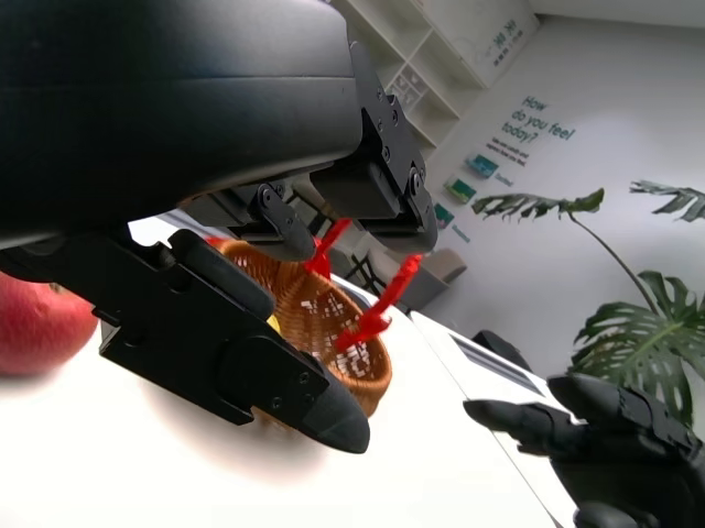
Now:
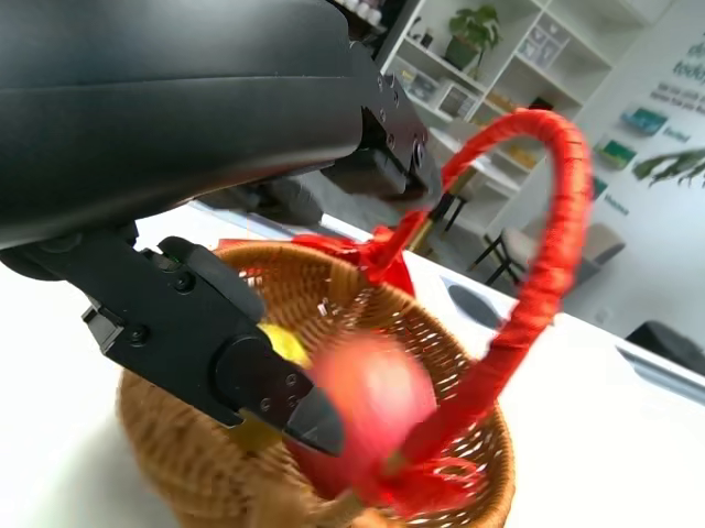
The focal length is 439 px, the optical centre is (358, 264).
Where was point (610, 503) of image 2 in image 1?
[443, 422]
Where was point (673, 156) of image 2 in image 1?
[500, 197]
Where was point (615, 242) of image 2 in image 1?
[459, 265]
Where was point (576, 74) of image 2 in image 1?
[432, 120]
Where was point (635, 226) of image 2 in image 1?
[473, 252]
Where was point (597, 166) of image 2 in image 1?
[446, 200]
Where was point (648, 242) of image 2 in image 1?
[483, 265]
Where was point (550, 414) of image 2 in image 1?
[407, 372]
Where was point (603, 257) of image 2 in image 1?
[450, 277]
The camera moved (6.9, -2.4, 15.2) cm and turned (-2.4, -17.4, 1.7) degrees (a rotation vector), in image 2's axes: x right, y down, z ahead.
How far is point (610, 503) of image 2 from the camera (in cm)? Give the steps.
Same point in image 1: (443, 422)
Lens distortion: small
With the camera's turn undone = (443, 422) rotated by (2.4, 17.4, -1.7) degrees = (598, 413)
Disparity in y = 413 − 503 = -90 px
Pixels from centre = 413 − 264 = 149 px
Depth = (focal length × move down − pixels from centre × move ahead) ÷ disparity = (439 × (-2.4) − 149 × 15.2) ÷ (-90) = (-1053.6 − 2264.8) ÷ (-90) = -3318.4 ÷ (-90) = 36.9 cm
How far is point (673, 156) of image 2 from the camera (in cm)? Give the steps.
Same point in image 1: (500, 197)
Lens distortion: small
With the camera's turn undone = (500, 197) rotated by (2.4, 17.4, -1.7) degrees = (668, 158)
Disparity in x = 668 − 673 = -5 px, too small to triangulate
Estimated depth ≈ 167.7 cm
